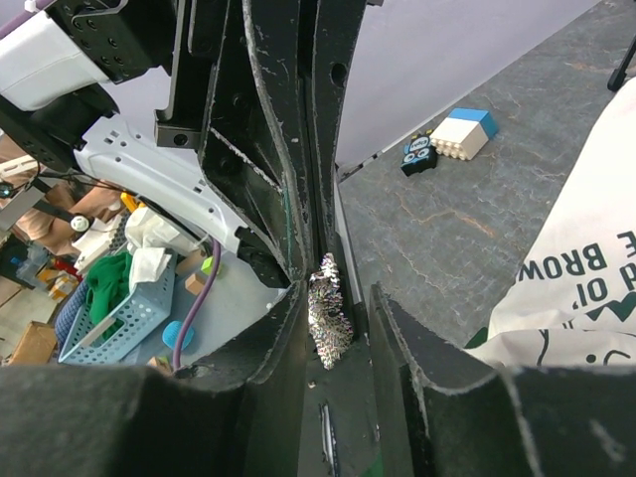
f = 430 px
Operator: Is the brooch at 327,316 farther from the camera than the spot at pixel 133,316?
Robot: nope
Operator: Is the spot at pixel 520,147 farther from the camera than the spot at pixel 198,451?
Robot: yep
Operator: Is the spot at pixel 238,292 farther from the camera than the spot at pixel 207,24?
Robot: yep
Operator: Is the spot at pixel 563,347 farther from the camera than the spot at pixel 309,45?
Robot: yep
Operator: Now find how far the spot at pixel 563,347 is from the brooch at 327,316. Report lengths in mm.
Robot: 154 mm
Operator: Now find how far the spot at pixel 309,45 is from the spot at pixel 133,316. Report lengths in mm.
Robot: 730 mm
